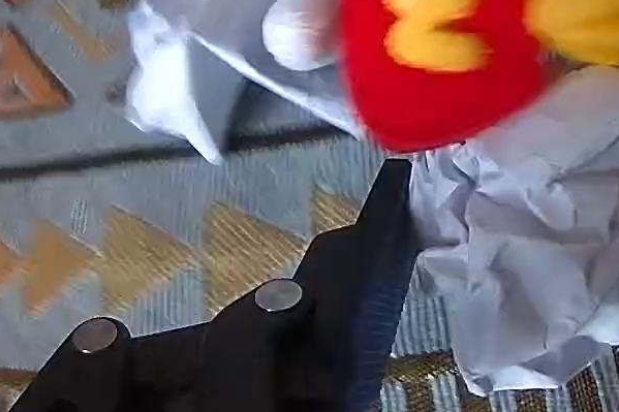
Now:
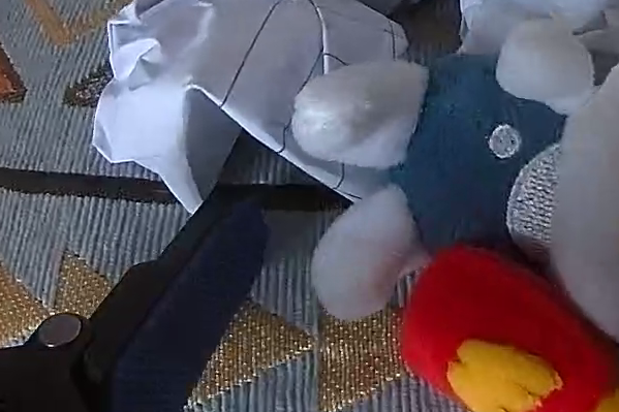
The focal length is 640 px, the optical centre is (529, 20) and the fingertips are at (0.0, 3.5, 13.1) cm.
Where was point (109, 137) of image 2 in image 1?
[131, 111]
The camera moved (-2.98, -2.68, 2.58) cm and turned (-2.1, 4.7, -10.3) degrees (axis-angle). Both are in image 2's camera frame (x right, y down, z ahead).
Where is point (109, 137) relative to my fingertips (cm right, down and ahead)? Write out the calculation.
In image 1: (131, 111)
Lens distortion: too large to triangulate
Depth by eye ≈ 11.4 cm
Right of the camera ≈ -9.0 cm
Down from the camera ≈ 2.5 cm
Offset = (right, down, depth) − fingertips = (-9.0, 2.5, 11.4) − (0.0, 3.5, 13.1) = (-9.0, -1.0, -1.7) cm
If I closed now, would that point be between the fingertips? no
